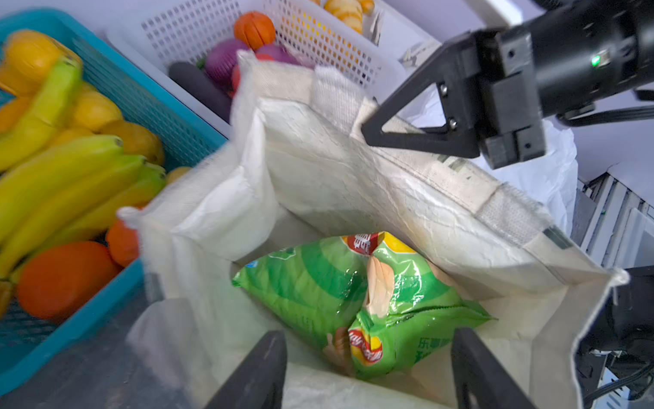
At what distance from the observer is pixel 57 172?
0.323 meters

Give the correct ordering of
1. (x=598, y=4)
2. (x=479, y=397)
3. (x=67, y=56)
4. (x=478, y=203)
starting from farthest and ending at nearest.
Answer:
(x=67, y=56)
(x=478, y=203)
(x=598, y=4)
(x=479, y=397)

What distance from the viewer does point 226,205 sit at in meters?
0.236

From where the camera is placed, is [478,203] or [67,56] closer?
[478,203]

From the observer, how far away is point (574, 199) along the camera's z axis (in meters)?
0.488

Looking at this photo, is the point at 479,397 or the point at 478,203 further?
the point at 478,203

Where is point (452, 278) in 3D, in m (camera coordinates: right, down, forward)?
(0.113, 0.061, 0.251)

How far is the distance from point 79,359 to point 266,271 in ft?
0.789

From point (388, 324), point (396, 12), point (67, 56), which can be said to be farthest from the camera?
point (396, 12)

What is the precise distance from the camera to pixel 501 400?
0.208 ft

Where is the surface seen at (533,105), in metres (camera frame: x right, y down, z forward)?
(0.103, -0.046, 0.130)

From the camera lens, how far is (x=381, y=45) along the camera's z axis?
1.973ft

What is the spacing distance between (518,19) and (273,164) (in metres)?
0.220

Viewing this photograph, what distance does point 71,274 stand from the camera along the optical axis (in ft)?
1.056

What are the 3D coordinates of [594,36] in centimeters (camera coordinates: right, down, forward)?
(14.0, -8.2, 13.0)

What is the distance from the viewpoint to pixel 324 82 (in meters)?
0.204

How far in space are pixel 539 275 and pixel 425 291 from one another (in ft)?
0.276

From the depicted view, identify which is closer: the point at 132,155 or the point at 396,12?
the point at 132,155

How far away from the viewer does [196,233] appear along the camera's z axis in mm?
229

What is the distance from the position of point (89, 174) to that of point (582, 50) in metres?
0.432

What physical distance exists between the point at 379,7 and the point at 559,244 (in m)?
0.656

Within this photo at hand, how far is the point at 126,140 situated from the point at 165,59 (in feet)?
0.519

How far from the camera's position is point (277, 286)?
0.264m
